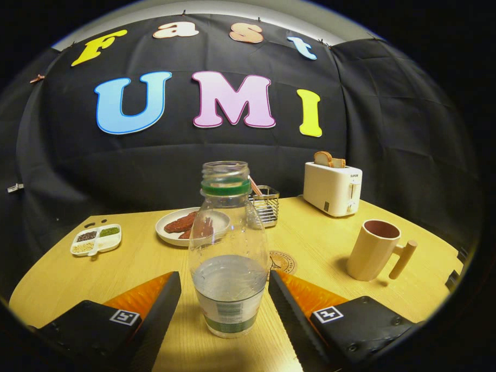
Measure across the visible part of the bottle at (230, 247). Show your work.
Physical size ≈ 5.4 cm
Edge pixels: (188, 255), (266, 242)
Apparent size = √((266 - 188)² + (255 - 242)²) = 79 px
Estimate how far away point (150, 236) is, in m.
0.431
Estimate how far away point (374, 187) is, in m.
0.808
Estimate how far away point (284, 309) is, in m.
0.093
